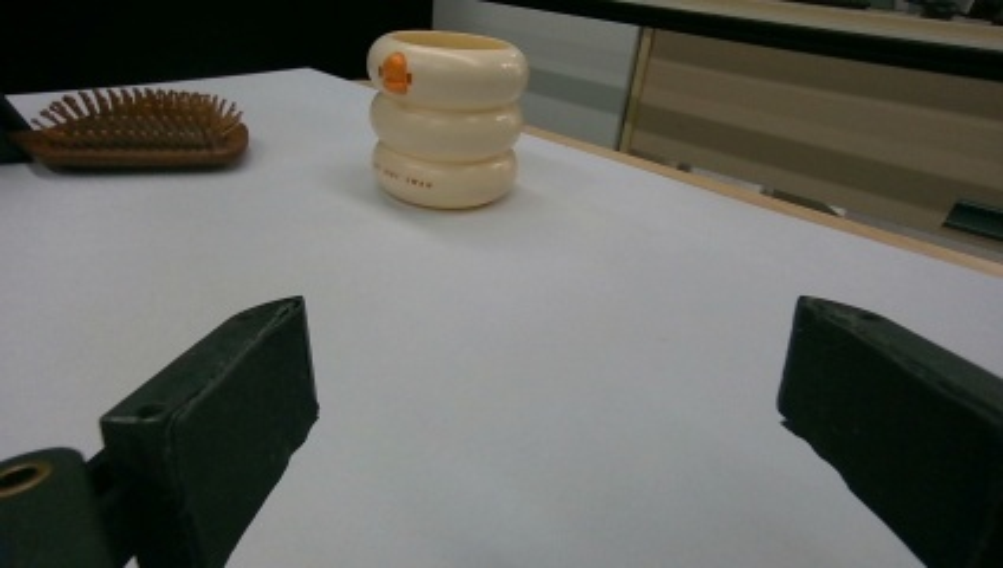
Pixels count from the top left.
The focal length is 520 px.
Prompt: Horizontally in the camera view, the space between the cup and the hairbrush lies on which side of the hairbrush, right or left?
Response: Right.

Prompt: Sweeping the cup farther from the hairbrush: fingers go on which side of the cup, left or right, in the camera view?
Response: Left.

